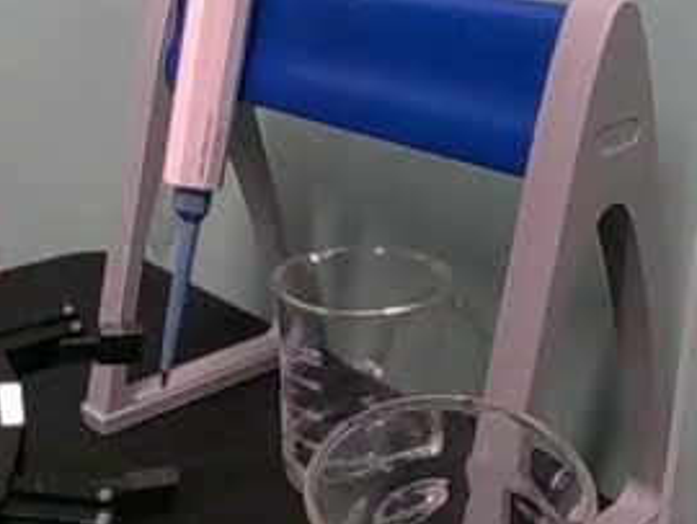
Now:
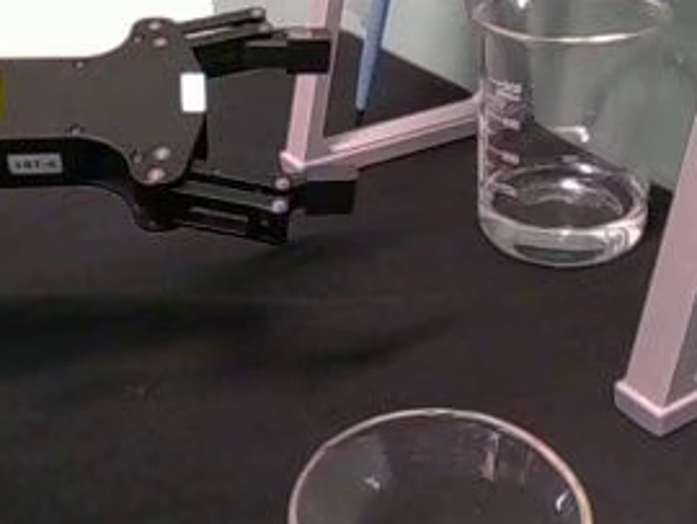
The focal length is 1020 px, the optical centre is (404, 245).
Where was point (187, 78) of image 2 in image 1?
[3, 388]
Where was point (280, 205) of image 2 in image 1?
[103, 518]
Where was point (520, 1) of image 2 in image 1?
[313, 260]
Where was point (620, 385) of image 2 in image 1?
out of view
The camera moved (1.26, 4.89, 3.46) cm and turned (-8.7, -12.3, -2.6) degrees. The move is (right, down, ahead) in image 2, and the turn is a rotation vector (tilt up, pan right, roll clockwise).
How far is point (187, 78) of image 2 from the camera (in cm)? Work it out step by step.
Same point in image 1: (3, 388)
Lens distortion: small
With the camera's turn undone = (3, 388) rotated by (8.7, 12.3, 2.6) degrees = (240, 216)
Shift in y = 216 - 78 = 138 px
Pixels from centre = 216 - 245 = -29 px
Depth = (focal length × move down - pixels from centre × move ahead) / shift = (1020 × 4.89 - (-29) × 3.46) / 138 = (4987.8 - (-100.34)) / 138 = 5088.14 / 138 = 36.9 cm
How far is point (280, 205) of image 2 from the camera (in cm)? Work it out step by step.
Same point in image 1: (103, 518)
Lens distortion: small
With the camera's turn undone = (103, 518) rotated by (8.7, 12.3, 2.6) degrees = (328, 341)
Shift in y = 341 - 205 = 136 px
Pixels from centre = 341 - 245 = 96 px
Depth = (focal length × move down - pixels from centre × move ahead) / shift = (1020 × 4.89 - 96 × 3.46) / 136 = (4987.8 - 332.16) / 136 = 4655.64 / 136 = 34.2 cm
